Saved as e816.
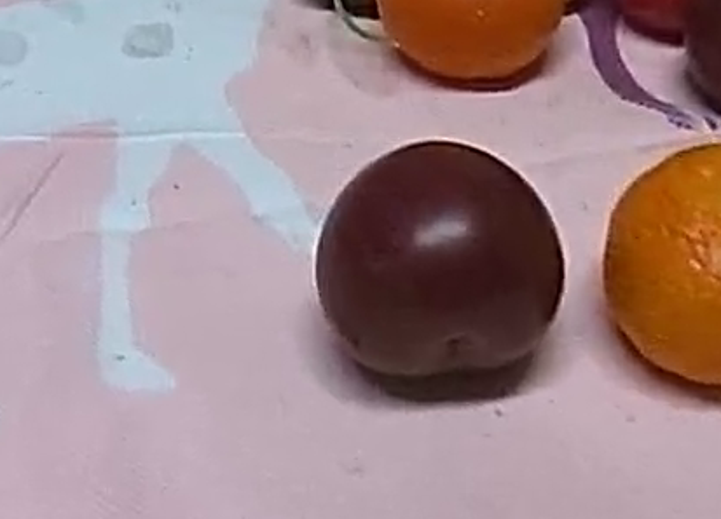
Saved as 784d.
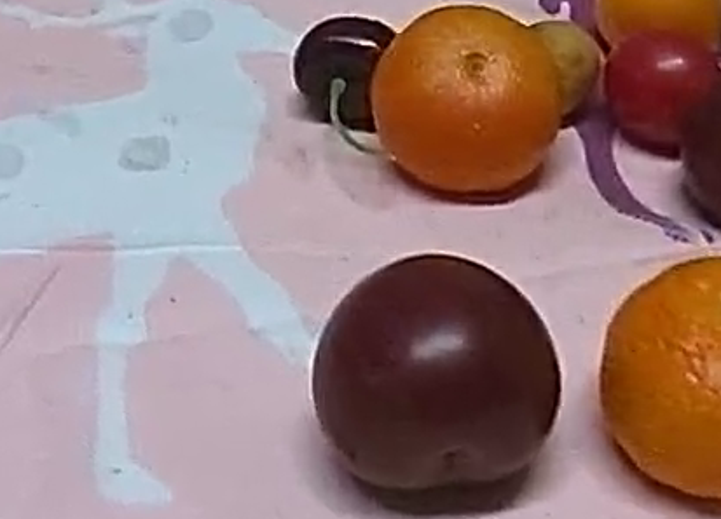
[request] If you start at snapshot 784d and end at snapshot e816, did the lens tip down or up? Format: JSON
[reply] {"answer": "down"}
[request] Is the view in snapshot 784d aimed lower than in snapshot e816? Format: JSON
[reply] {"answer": "no"}
